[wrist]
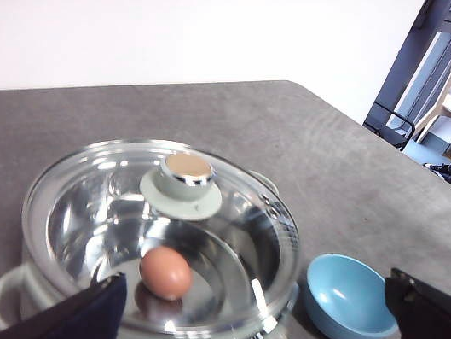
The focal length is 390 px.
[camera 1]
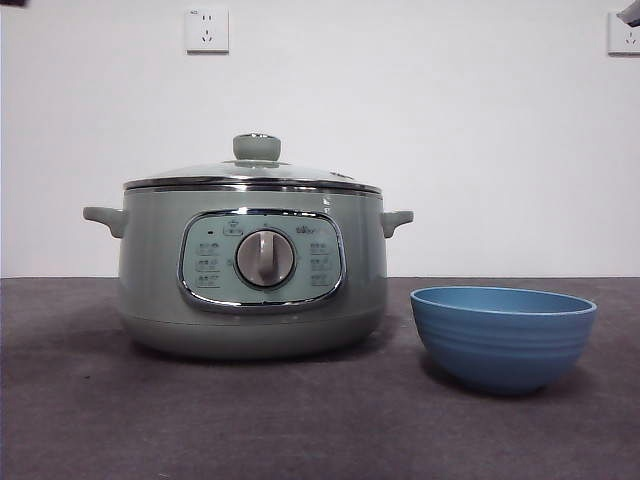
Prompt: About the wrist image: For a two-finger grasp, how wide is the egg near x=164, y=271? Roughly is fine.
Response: About 55 millimetres across.

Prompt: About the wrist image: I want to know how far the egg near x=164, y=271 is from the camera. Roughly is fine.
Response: Estimated at 365 millimetres.

